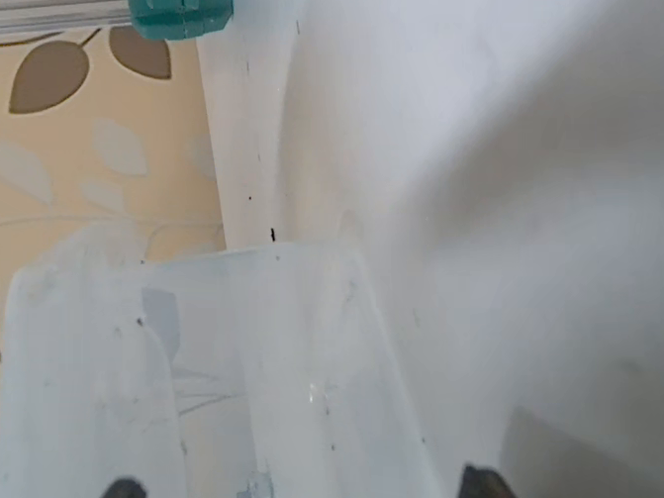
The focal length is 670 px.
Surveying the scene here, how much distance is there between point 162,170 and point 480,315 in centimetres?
63.7

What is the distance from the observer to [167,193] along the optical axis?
2.306 feet

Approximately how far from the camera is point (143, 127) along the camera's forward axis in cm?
71.2

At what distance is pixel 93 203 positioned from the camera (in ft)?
2.24

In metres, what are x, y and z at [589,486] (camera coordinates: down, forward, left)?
(0.027, 0.092, -0.032)

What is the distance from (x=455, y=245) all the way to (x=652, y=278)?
46 mm

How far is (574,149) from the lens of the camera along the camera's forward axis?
0.08m

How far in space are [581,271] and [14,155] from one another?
0.70 metres

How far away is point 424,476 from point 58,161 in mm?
633

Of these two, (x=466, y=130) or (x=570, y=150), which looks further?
(x=466, y=130)

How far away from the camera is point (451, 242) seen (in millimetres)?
118

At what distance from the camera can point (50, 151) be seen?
0.69 m

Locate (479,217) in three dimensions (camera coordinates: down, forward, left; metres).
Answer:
(-0.005, 0.107, -0.023)

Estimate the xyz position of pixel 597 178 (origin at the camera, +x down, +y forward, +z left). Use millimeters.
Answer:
(-8, 77, -30)

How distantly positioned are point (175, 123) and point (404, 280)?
622 mm

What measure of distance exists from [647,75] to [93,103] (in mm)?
718

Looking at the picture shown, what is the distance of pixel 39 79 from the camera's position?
0.70 m

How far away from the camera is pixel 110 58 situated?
0.72 metres

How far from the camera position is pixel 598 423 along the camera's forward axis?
0.09 meters
